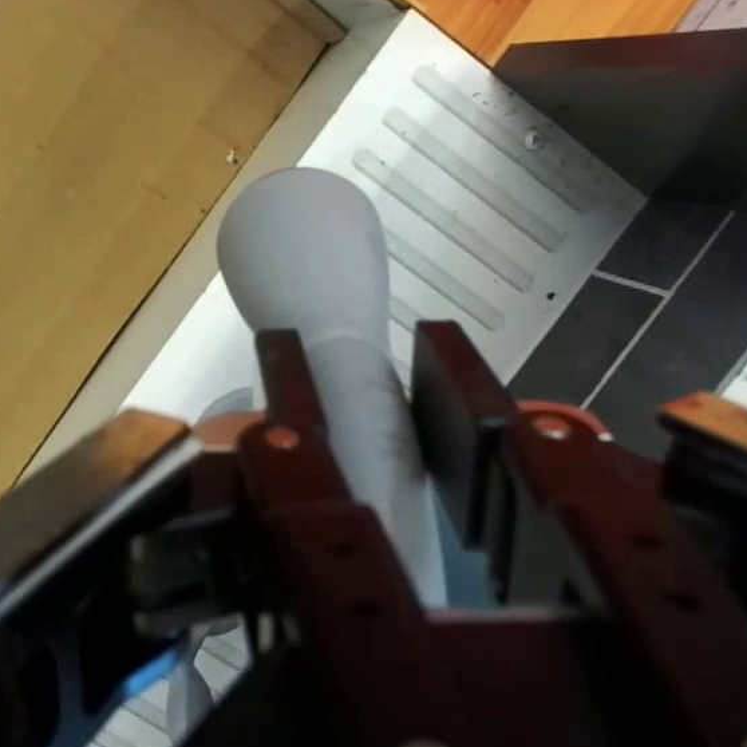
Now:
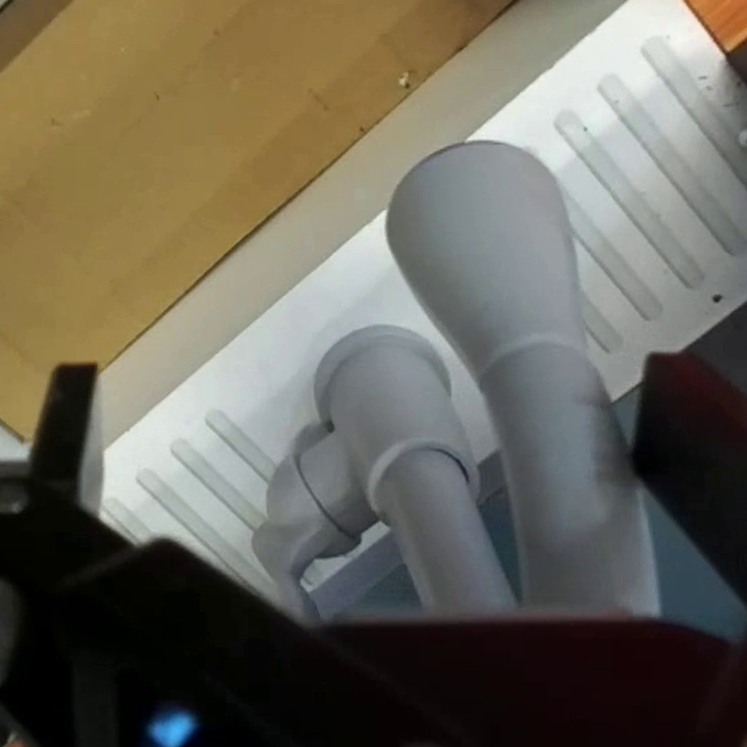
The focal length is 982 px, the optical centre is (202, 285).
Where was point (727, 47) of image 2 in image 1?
[490, 63]
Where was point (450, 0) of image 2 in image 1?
[255, 75]
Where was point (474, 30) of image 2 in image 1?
[285, 97]
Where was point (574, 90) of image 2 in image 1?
[363, 129]
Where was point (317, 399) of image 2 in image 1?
hidden
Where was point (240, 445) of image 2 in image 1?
hidden
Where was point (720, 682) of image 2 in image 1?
on the gripper
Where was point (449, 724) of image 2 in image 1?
on the gripper
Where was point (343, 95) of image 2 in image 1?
[175, 182]
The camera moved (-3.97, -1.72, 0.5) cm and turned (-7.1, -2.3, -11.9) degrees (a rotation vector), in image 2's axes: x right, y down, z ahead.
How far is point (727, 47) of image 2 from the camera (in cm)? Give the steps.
Match in image 1: (490, 63)
Lens distortion: small
Without the rotation = (490, 63) rotated by (7.1, 2.3, 11.9) degrees = (598, 0)
Parallax in x = 598 − 727 = -129 px
Pixels from centre = 598 − 202 = 396 px
Depth = (focal length × move right − pixels from centre × move ahead) / parallax = (982 × (-3.97) − 396 × 0.5) / (-129) = (-3898.54 − 198) / (-129) = -4096.54 / (-129) = 31.8 cm
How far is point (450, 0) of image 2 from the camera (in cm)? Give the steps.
Match in image 1: (255, 75)
Lens distortion: small
Without the rotation = (255, 75) rotated by (7.1, 2.3, 11.9) degrees = (354, -36)
Parallax in x = 354 − 450 = -96 px
Pixels from centre = 354 − 202 = 152 px
Depth = (focal length × move right − pixels from centre × move ahead) / parallax = (982 × (-3.97) − 152 × 0.5) / (-96) = (-3898.54 − 76) / (-96) = -3974.54 / (-96) = 41.4 cm
